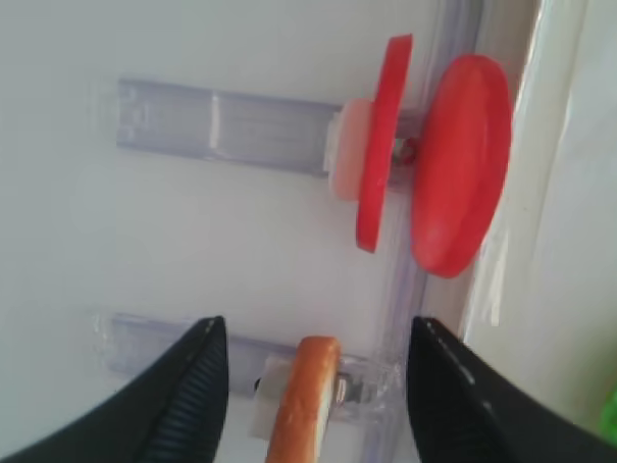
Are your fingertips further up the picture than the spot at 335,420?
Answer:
yes
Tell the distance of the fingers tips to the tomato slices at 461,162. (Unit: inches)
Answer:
3.0
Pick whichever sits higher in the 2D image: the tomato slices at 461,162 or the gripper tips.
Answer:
the tomato slices at 461,162
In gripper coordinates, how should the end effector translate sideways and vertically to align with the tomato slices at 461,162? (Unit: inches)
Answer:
right: 1.9, then up: 1.2
